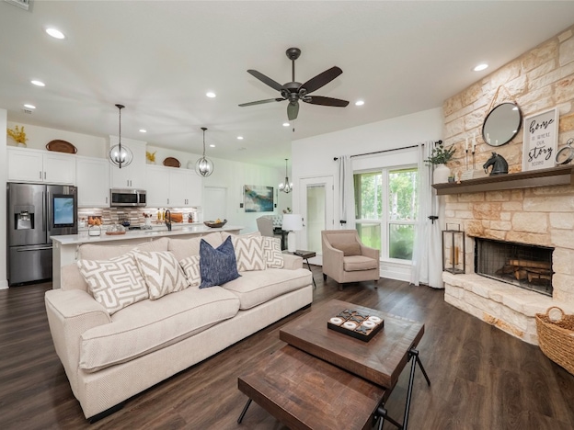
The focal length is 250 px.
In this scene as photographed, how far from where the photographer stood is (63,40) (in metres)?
2.45

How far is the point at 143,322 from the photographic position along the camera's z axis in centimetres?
183

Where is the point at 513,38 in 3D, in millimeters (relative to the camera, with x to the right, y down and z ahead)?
(2251, -1758, 2544)

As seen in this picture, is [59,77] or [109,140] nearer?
[59,77]

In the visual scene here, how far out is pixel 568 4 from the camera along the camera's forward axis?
213 cm

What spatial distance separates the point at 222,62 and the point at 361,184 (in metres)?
3.53

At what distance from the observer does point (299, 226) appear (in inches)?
171

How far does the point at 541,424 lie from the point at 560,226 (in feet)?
6.36

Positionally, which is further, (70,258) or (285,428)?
(70,258)

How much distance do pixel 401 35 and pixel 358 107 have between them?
173 cm

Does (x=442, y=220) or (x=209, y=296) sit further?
(x=442, y=220)

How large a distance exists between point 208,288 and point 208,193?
5585mm

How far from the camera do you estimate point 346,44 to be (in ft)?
8.41

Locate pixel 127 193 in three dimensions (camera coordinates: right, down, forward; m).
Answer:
(-3.62, -0.49, 5.71)

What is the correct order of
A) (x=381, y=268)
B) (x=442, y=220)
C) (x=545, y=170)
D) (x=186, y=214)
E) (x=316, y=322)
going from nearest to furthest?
(x=316, y=322), (x=545, y=170), (x=442, y=220), (x=381, y=268), (x=186, y=214)

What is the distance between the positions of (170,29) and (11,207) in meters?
4.43

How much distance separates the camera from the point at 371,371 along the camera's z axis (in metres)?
1.43

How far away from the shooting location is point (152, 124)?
483cm

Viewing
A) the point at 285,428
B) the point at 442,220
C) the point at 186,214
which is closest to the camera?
the point at 285,428

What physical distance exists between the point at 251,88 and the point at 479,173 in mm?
3215

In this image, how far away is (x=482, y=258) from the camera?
3.60 meters

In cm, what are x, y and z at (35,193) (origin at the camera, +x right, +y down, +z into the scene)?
(-451, -39, 450)

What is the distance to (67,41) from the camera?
8.09 ft
